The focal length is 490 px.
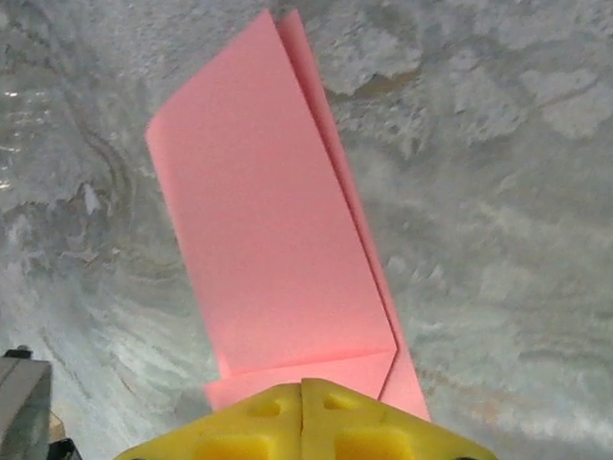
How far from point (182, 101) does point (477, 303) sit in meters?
0.131

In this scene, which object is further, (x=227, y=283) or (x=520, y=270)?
(x=227, y=283)

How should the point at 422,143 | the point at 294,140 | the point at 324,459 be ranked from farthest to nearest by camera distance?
the point at 294,140 → the point at 422,143 → the point at 324,459

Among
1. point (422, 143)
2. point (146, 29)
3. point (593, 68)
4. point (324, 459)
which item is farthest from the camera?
point (146, 29)

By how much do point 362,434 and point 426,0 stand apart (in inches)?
3.47

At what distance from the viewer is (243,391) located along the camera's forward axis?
19.5 cm

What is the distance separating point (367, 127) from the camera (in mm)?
124

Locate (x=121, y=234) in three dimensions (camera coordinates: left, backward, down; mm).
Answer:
(97, -255, 2)

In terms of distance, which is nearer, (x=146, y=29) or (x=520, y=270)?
(x=520, y=270)

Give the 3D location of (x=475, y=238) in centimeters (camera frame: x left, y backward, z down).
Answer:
(-3.7, -10.9, 0.2)

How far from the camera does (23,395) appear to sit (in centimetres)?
15.1

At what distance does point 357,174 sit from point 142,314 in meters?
0.171

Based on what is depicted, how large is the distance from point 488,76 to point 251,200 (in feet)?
0.292

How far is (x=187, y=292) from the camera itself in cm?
21.2

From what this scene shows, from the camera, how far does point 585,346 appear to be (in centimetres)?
9.6

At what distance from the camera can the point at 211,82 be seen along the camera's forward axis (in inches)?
6.67

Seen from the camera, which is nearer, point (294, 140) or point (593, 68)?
point (593, 68)

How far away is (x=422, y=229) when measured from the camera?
0.118 metres

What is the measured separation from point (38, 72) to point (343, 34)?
0.264m

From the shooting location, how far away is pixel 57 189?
322 millimetres

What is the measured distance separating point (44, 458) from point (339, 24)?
19.2 cm

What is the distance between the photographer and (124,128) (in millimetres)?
228

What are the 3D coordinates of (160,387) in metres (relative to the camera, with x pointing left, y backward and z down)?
(0.077, -0.257, 0.083)
